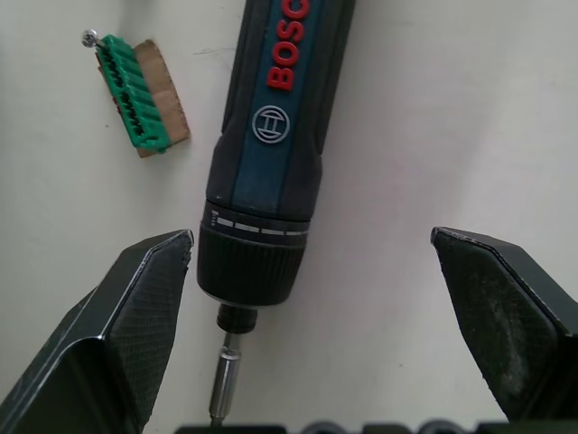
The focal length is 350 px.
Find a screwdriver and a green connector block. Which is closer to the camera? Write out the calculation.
Screwdriver: pixel (265, 167), depth ≈ 11.3 cm
Green connector block: pixel (121, 70), depth ≈ 13.7 cm
Compare the depths: 11.3 < 13.7
Answer: screwdriver
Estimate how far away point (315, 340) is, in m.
0.15
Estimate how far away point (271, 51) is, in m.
0.11
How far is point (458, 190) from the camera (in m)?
0.13
